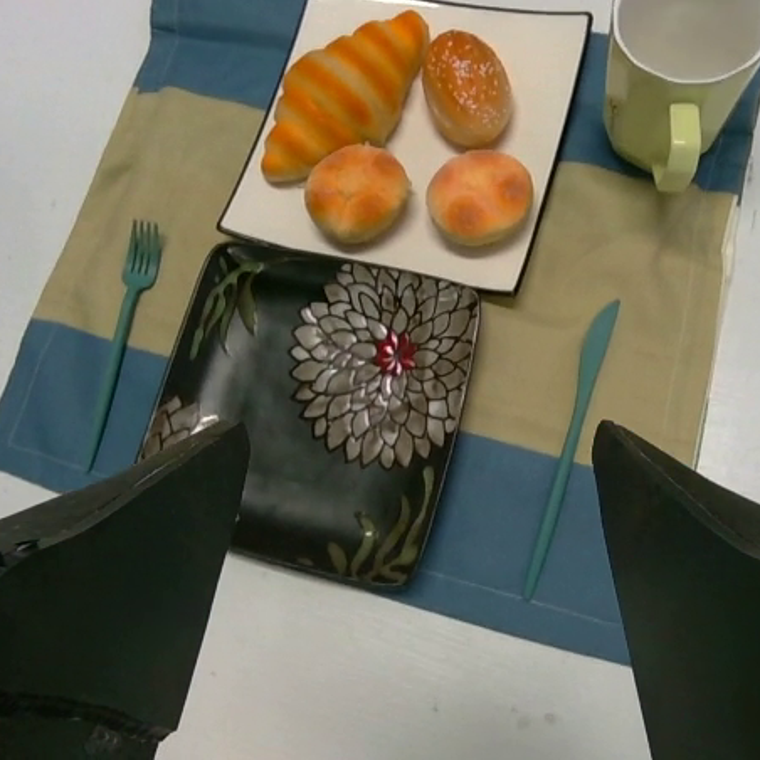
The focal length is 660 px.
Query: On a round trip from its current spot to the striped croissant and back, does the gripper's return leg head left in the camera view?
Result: no
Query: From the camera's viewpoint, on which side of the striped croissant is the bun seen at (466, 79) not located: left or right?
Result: left
